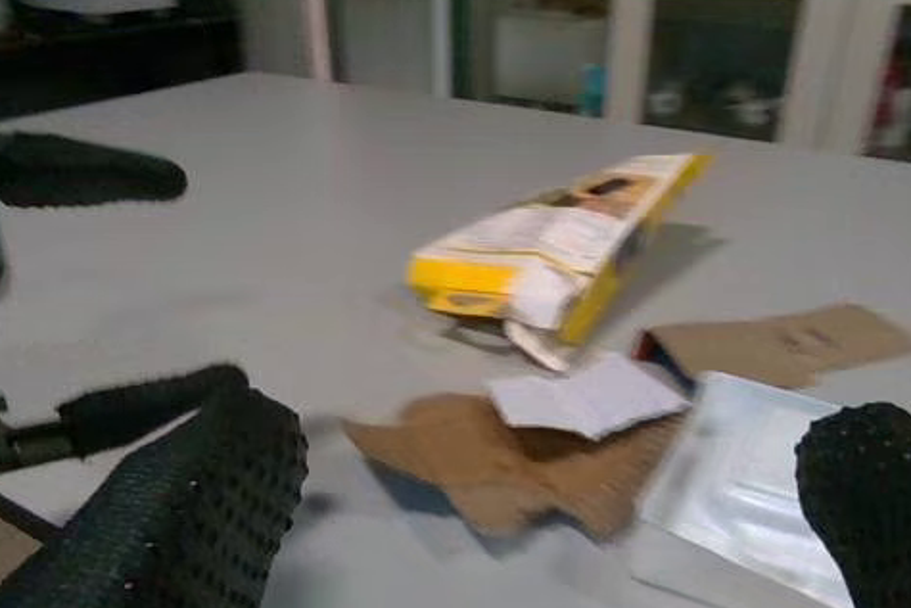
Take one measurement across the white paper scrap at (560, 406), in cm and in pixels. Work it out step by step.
Actual span ≈ 7.0 cm
Edge pixels: (502, 420), (666, 381)
Span in pixels = √((666 − 502)² + (420 − 381)²) = 169 px
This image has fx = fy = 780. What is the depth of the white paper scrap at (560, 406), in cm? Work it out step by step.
Distance from the camera = focal length × actual span ÷ span in pixels = 780 × 7.0 ÷ 169 = 32.3 cm
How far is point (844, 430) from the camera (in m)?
0.089
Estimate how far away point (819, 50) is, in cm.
110.5
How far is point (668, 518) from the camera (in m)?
0.259
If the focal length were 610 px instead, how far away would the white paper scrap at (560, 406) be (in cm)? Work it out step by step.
Distance from the camera = focal length × actual span ÷ span in pixels = 610 × 7.0 ÷ 169 = 25.3 cm
